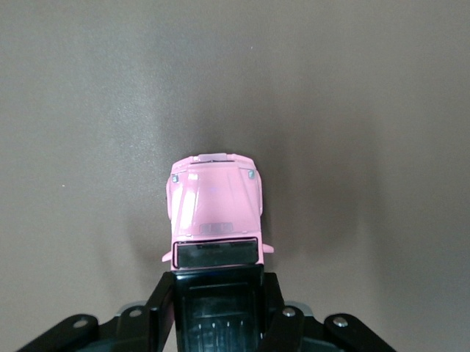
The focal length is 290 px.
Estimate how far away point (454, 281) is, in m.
0.194
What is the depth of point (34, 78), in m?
0.160
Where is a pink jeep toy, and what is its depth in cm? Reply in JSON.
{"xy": [214, 196], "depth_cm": 14.6}
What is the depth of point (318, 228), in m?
0.183
